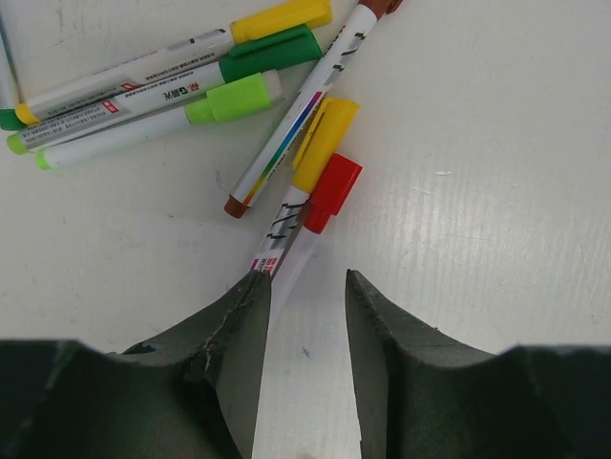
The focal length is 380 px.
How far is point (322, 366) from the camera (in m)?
0.18
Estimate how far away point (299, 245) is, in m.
0.17
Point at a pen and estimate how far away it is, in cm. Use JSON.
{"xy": [350, 37], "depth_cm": 14.7}
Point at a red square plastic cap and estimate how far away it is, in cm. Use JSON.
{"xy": [340, 176], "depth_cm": 15.5}
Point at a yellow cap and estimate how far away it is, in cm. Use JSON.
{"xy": [336, 114], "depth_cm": 15.2}
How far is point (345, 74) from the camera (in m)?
0.16
